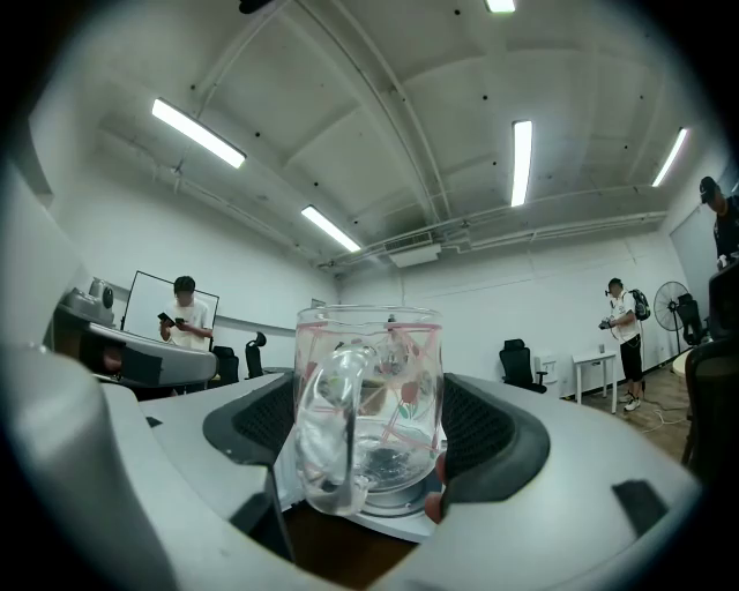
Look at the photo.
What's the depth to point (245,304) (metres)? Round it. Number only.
2.60

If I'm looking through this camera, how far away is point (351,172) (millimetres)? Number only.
2245

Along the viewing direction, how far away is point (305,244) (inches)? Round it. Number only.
131

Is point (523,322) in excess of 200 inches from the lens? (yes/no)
no

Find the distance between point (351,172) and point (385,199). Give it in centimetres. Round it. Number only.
74

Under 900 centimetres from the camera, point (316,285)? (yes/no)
yes

